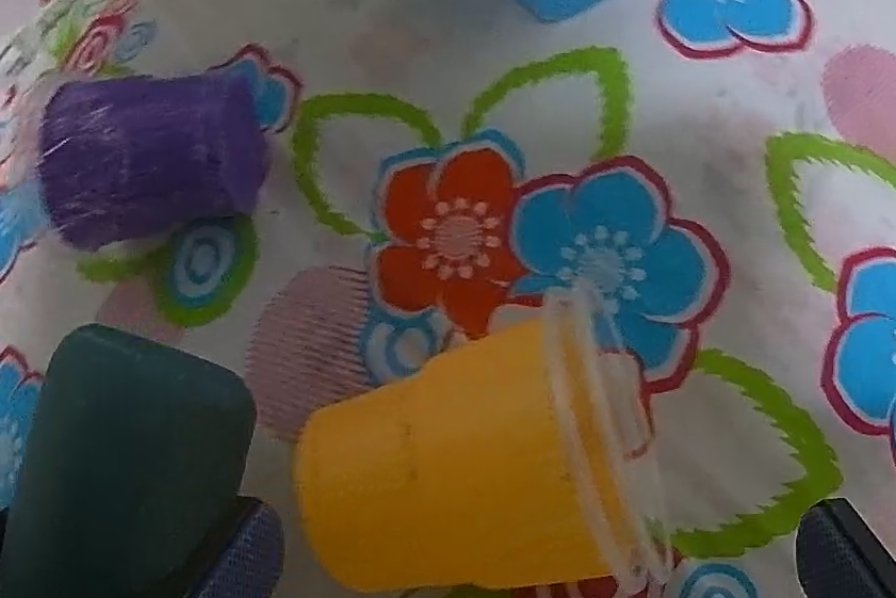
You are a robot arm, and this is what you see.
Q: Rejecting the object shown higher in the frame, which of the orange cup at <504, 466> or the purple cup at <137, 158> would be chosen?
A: The orange cup.
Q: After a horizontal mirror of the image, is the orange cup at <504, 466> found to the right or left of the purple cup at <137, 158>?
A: Left.
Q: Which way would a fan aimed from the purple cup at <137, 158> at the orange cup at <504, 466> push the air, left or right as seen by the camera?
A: Right.
